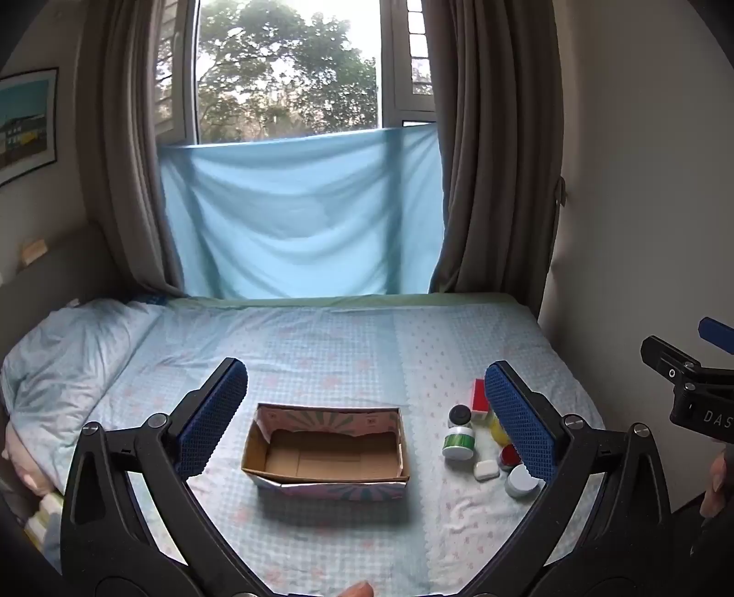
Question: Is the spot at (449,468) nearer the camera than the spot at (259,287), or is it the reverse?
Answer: spot at (449,468)

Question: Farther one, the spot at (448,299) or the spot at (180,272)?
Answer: spot at (180,272)

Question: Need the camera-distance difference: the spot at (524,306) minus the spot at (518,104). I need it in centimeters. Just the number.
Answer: 33.6

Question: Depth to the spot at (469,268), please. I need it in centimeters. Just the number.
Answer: 103.5

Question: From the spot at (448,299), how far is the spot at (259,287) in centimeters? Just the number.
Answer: 86.9

